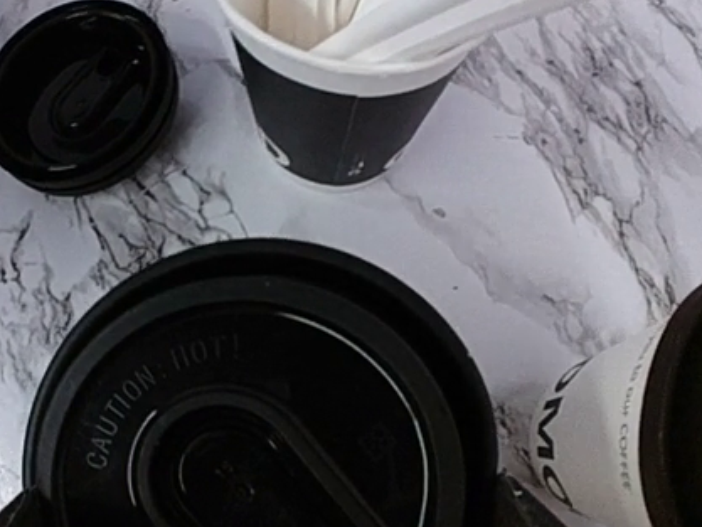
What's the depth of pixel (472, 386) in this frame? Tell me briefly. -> Its depth is about 96 mm.
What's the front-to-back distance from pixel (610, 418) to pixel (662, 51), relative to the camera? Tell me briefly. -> By about 142 mm.
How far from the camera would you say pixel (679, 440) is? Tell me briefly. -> Maybe 121 mm.
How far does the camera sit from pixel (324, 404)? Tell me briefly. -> Close to 92 mm.
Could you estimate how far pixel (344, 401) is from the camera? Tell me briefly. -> The depth is 93 mm.
